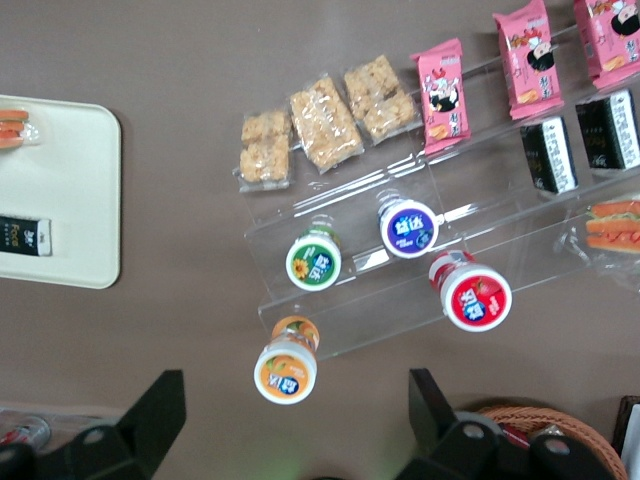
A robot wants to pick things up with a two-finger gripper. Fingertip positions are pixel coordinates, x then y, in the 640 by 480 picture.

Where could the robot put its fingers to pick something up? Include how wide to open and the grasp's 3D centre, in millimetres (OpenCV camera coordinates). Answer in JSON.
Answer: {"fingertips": [[379, 251], [431, 199]], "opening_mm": 76, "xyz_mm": [84, -16, 400]}

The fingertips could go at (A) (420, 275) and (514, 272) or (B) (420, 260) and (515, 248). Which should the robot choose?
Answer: A

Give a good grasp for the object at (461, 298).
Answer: [[434, 317], [499, 260]]

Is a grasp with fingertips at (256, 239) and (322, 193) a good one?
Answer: No

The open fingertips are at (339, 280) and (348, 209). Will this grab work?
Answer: No

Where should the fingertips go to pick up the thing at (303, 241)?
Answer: [[283, 244], [349, 268]]

